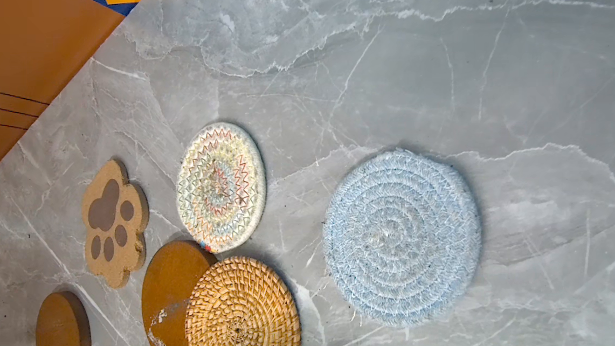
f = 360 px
Input: What's the actual width across the pale blue-grey woven round coaster seen at x=402, y=216? [mm] Answer in JSON.
Output: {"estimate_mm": 105}
Input: Distance between the pale blue-grey woven round coaster seen at x=402, y=216 and the round tan rattan coaster seen at x=240, y=315 please
[mm] Answer in JSON.
Output: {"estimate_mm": 153}
Input: Which one is closer to the lens, the round tan rattan coaster seen at x=240, y=315 or the pale blue-grey woven round coaster seen at x=402, y=216, in this image? Answer in JSON.
Output: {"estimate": "pale blue-grey woven round coaster"}
